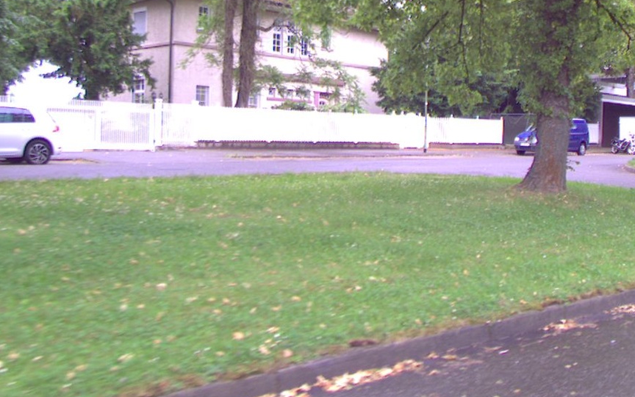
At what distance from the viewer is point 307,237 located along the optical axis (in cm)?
816

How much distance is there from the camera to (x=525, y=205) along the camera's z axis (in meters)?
10.8

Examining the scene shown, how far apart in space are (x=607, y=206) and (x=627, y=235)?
265cm

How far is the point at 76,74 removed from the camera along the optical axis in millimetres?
32834

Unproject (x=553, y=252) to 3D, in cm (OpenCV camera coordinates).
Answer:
(268, 59, 822)

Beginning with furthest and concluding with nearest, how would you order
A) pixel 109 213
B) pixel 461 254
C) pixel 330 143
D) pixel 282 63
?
pixel 282 63 > pixel 330 143 > pixel 109 213 > pixel 461 254

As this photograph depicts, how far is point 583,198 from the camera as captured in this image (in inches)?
476

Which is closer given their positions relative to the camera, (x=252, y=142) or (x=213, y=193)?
(x=213, y=193)

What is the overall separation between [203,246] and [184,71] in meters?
27.8

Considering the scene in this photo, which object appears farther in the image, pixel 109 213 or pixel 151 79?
pixel 151 79

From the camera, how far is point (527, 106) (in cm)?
1273

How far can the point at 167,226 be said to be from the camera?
817 centimetres

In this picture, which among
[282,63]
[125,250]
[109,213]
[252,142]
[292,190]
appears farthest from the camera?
[282,63]

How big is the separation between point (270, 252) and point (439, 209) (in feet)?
12.4

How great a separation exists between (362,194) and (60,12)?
795 inches

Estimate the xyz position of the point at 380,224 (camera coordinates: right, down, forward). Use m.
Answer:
(0.79, 0.31, 9.18)

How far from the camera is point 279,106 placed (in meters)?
34.4

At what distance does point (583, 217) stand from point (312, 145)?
19.9 meters

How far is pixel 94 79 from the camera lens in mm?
29769

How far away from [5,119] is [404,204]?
1114cm

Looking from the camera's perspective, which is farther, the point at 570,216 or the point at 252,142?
the point at 252,142

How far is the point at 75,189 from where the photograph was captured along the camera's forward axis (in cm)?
1084

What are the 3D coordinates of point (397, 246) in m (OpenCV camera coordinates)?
(0.89, 0.50, 8.02)
